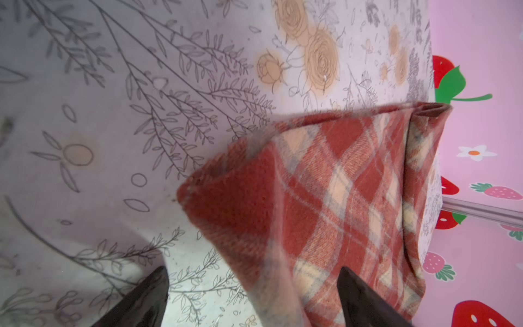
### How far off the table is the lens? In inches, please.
4

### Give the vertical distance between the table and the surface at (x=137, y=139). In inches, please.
0

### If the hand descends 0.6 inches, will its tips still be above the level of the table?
Yep.

